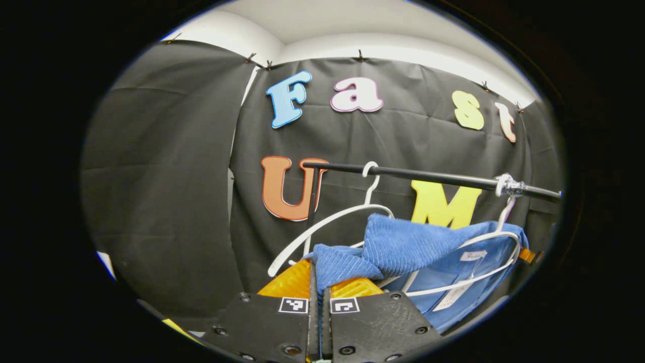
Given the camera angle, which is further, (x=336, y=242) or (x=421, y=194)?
(x=336, y=242)

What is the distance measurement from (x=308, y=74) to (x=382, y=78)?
0.345 metres

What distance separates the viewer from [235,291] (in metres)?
0.665

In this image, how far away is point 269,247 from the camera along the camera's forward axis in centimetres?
67.3

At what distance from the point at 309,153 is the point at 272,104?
0.355 metres

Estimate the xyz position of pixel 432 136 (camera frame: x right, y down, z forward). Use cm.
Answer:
(43.0, -21.5, 49.0)

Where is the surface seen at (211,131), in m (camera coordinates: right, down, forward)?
(-0.470, -0.264, 0.535)

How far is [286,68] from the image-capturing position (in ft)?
2.071

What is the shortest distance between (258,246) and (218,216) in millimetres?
259

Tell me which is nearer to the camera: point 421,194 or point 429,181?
point 429,181

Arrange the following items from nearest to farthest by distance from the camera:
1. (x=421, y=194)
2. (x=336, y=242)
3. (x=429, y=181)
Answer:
1. (x=429, y=181)
2. (x=421, y=194)
3. (x=336, y=242)

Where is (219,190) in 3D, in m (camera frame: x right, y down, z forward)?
(-0.458, 0.026, 0.616)

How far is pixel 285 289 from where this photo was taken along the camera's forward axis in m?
0.077

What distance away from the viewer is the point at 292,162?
2.112 feet

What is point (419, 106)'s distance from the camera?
19.55 inches

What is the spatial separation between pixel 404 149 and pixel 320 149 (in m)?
0.322

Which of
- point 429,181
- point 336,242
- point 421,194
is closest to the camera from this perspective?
point 429,181

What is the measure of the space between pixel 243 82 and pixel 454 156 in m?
1.038

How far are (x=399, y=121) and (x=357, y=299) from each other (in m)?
0.642

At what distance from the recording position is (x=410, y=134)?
515 millimetres

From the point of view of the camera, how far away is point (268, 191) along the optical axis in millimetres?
653

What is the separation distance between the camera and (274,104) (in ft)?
2.126

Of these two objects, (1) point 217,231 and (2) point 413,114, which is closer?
(2) point 413,114
